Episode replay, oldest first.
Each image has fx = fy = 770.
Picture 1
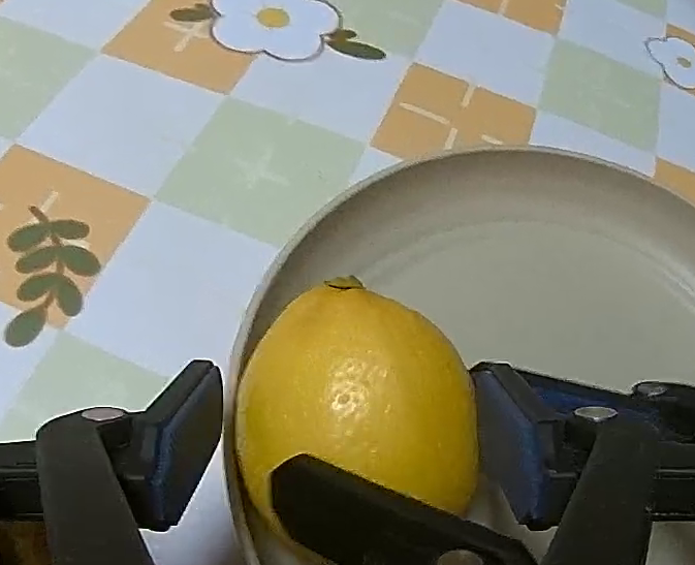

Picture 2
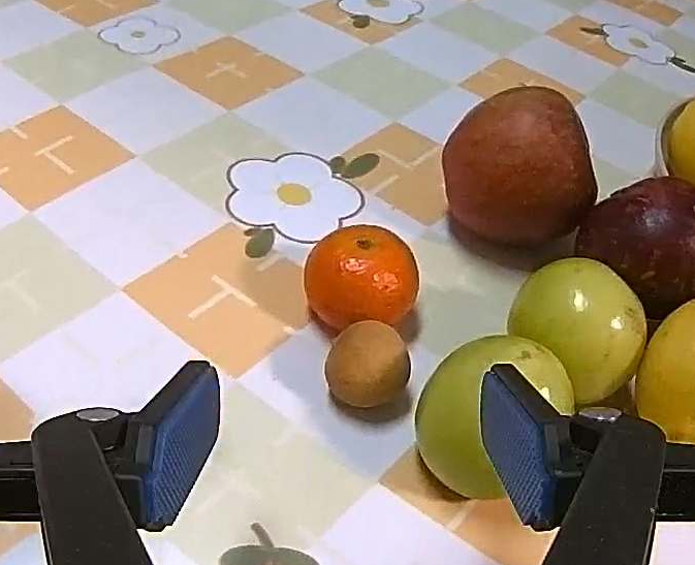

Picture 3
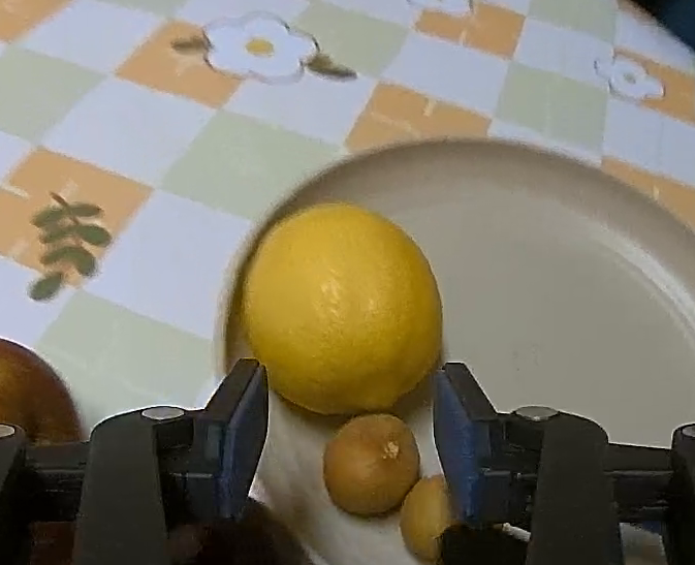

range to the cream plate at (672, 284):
11 in
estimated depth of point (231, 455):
4 in
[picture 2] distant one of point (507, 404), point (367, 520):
point (367, 520)
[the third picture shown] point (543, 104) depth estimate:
14 in
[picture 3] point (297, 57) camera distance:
14 in
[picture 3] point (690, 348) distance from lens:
11 in
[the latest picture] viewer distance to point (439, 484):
8 in
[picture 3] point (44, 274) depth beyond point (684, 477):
6 in
